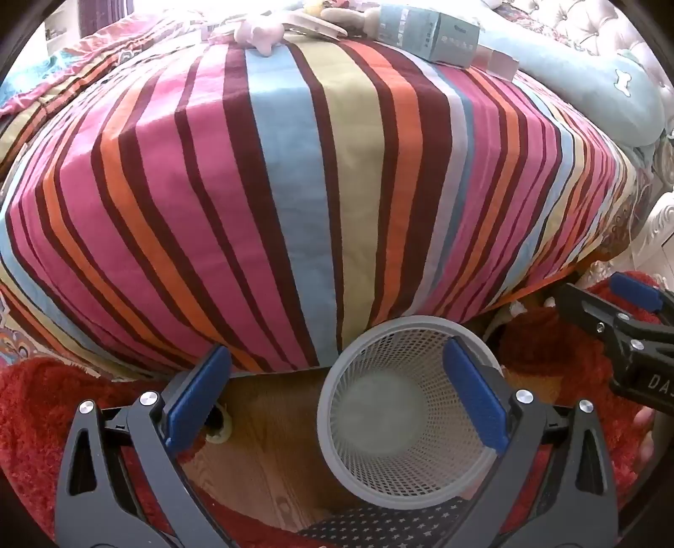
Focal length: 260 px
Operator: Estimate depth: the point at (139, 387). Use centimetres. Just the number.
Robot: 23.3
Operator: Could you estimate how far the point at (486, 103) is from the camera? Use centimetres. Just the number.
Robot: 13.5
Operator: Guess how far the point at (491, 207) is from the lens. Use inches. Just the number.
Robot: 7.6
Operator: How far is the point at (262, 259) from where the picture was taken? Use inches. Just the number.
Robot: 6.8
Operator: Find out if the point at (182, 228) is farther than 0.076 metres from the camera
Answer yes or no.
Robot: yes
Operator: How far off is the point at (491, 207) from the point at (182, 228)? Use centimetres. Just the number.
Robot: 23.8
